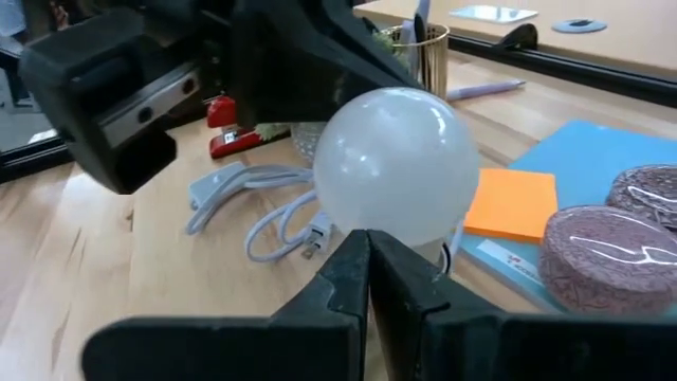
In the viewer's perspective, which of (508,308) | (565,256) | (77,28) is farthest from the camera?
(508,308)

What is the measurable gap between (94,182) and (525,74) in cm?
58.5

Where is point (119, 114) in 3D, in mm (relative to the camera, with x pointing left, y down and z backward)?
(69, -24, -108)

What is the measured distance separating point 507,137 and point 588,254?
20.6cm

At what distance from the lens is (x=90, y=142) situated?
0.335 ft

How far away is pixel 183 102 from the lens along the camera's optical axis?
132 millimetres

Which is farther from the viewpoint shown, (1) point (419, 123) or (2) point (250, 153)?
(2) point (250, 153)

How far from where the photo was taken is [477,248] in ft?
0.78

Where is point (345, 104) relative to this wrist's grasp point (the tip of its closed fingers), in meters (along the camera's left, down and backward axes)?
(0.007, -0.055, -0.036)

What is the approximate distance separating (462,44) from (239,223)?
0.48 m

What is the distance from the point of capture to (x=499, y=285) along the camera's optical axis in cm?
21.8

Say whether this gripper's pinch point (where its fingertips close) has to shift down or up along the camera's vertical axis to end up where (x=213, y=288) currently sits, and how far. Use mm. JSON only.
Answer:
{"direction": "down", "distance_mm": 55}

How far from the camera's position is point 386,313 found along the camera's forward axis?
0.08m

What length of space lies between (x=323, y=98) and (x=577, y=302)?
0.16m

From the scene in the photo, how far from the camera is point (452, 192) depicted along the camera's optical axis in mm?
123

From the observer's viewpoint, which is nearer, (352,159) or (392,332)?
(392,332)

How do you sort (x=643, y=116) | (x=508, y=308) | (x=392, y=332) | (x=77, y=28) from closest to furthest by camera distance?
1. (x=392, y=332)
2. (x=77, y=28)
3. (x=508, y=308)
4. (x=643, y=116)

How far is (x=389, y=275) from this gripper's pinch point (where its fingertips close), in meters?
0.03

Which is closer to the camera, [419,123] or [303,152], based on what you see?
[419,123]

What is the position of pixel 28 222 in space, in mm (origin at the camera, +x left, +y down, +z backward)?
(351, 36, -387)

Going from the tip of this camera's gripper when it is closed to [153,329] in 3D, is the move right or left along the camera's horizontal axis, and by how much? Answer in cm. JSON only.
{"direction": "left", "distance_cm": 2.9}

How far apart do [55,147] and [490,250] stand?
0.60 metres

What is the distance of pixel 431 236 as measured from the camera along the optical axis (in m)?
0.13

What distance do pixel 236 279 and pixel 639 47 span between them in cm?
58.5

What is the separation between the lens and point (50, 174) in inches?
19.07

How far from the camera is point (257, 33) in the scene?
12.5 centimetres

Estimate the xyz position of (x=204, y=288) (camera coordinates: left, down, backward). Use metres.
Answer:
(0.101, 0.074, -0.261)
